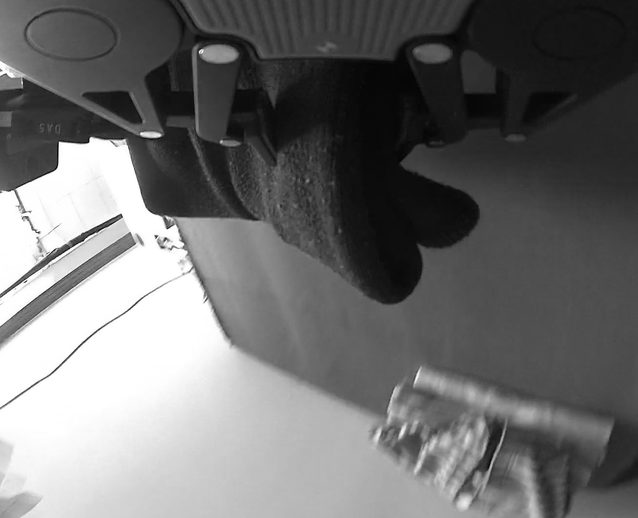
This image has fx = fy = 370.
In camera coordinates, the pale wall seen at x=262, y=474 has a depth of 532 mm.
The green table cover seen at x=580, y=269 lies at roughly 221 mm from the camera.
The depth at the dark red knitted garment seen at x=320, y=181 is 112 mm.
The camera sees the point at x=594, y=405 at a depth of 264 mm.
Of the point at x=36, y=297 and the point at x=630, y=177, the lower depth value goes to the point at x=630, y=177.
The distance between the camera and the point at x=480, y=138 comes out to 224 mm.
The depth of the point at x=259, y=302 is 590 mm.
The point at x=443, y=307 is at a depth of 335 mm.
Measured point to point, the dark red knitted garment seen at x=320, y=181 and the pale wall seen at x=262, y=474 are 578 mm apart.
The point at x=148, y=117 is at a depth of 83 mm.
